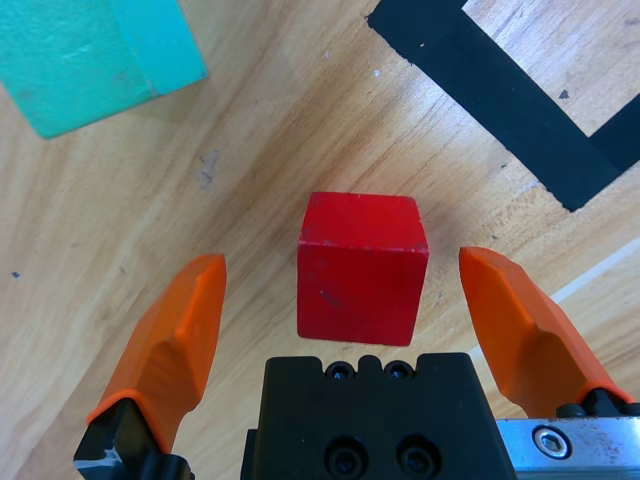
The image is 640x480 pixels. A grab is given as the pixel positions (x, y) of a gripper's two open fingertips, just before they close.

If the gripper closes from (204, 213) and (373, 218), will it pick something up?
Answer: No

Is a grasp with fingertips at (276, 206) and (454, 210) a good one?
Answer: Yes

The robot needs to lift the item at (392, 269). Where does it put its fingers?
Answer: [[281, 246], [440, 256]]

